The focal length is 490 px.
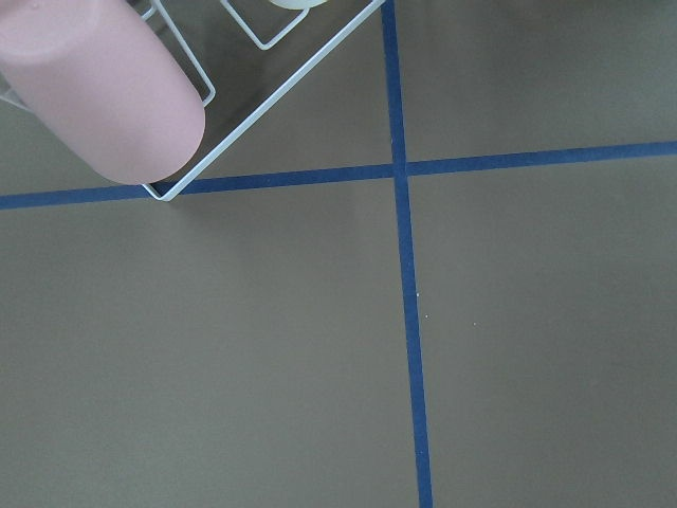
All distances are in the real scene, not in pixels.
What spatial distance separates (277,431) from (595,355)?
0.235m

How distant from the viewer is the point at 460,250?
35.3cm

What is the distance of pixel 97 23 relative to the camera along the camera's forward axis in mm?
205

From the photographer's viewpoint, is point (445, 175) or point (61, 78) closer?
point (61, 78)

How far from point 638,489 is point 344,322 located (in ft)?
0.805

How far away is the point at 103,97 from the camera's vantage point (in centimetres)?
22.6

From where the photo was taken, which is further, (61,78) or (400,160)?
(400,160)

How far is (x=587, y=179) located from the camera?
0.351 metres

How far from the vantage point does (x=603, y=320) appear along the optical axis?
35.2 cm

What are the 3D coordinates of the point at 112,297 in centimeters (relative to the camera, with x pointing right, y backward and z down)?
(-16.4, -35.6, 3.0)

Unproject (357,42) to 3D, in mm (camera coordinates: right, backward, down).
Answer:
(13, -351, -153)

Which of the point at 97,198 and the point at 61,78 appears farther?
the point at 97,198

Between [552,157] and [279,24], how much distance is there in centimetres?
21.6

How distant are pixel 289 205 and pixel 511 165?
16.1cm

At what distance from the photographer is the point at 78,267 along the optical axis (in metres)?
0.356

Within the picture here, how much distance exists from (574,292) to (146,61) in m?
0.310

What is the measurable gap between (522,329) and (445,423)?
87 millimetres

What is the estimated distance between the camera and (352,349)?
13.98 inches

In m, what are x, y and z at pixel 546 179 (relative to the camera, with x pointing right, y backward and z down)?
(0.148, -0.351, -0.055)

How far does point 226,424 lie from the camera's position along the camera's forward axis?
0.357 metres

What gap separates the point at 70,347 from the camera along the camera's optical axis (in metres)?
0.357
